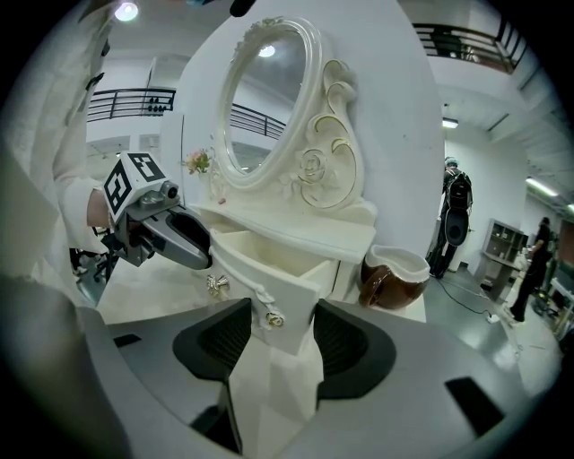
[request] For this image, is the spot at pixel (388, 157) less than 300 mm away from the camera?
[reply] Yep.
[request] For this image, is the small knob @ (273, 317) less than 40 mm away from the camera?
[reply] Nope.
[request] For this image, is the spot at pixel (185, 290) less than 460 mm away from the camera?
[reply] Yep.
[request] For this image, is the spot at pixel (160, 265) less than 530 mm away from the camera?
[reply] Yep.
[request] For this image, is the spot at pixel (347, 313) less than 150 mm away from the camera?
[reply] Yep.
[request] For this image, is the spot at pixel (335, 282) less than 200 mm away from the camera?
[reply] Yep.
